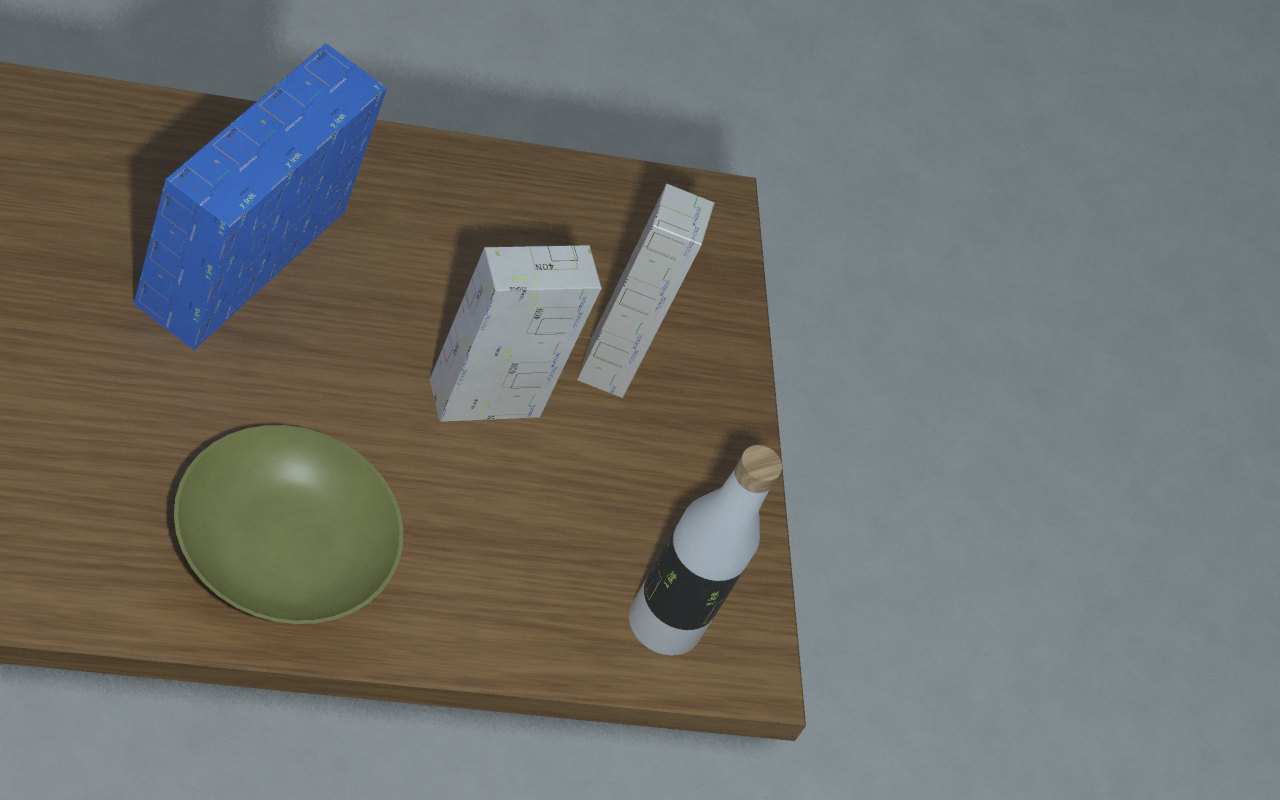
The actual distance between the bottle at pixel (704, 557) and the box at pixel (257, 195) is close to forty-three centimetres.
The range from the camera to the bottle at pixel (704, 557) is two hundred six centimetres.
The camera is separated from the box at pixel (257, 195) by two hundred nine centimetres.
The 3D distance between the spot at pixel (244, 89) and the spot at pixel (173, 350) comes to one hundred eighteen centimetres.
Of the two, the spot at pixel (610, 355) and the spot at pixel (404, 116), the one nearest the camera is the spot at pixel (610, 355).
